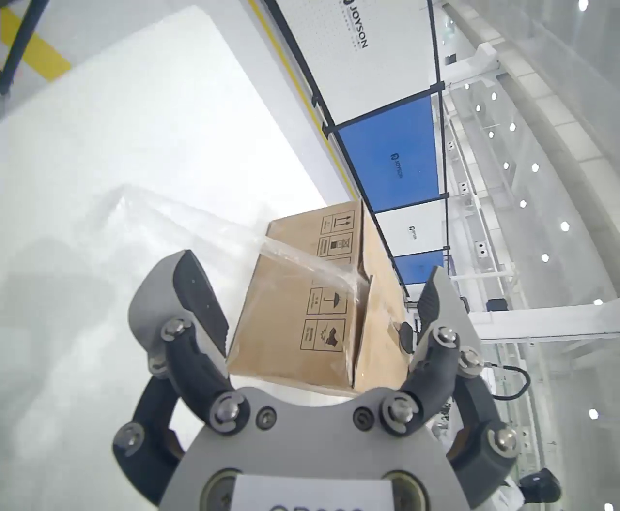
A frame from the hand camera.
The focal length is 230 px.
What's the camera depth reading for the box at (x=300, y=320)?
0.25 m.
Is the separation between pixel (x=194, y=377) and the camera under 0.11 m? Answer yes or no.
Yes.
For the log: distance between the box at (x=300, y=320) and pixel (x=417, y=273)?
5.21 m.
Identify whichever of pixel (x=417, y=273) and pixel (x=339, y=240) lies farther from the camera.
Pixel (x=417, y=273).
